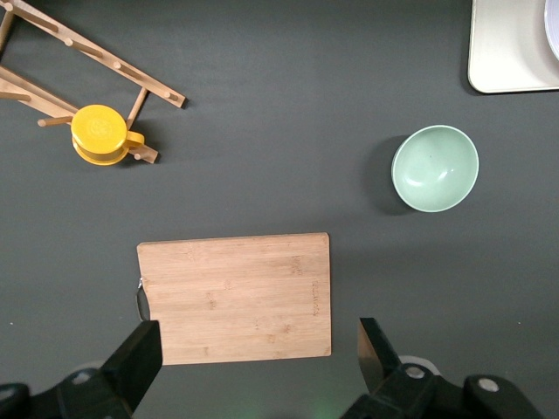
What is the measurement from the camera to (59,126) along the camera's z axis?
0.546m

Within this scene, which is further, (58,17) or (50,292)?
(50,292)

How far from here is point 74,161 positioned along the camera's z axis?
559mm

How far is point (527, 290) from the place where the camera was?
62.5cm

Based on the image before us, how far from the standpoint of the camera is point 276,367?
0.652 metres

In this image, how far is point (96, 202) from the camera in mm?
574

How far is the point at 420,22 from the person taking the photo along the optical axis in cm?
52.3

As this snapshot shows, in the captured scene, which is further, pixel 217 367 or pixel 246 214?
pixel 217 367

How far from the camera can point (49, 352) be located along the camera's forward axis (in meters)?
0.636

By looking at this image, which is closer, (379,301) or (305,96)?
(305,96)

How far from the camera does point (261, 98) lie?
1.781 ft

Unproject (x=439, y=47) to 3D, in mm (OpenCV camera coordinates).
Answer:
(250, -263, 532)

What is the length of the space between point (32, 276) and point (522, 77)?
899mm

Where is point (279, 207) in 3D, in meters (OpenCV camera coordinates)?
(-0.005, -0.010, 0.583)

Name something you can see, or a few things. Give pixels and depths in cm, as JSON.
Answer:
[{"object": "wooden cutting board", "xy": [236, 292], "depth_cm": 60.2}]

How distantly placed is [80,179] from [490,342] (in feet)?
2.647

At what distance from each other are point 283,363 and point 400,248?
31.2 cm

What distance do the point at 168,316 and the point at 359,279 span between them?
0.353 meters
